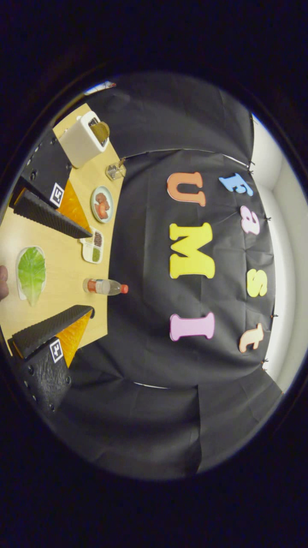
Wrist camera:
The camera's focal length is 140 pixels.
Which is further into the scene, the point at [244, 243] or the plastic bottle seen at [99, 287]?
the point at [244, 243]
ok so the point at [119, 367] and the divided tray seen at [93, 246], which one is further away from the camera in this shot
the point at [119, 367]
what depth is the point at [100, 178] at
around 21.1 inches
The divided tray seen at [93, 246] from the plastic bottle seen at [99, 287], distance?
around 8.3 inches
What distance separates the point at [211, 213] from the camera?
around 30.3 inches
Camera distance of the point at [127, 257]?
around 33.2 inches
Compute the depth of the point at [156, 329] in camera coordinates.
around 30.5 inches
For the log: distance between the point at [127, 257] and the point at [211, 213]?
around 28.1 inches
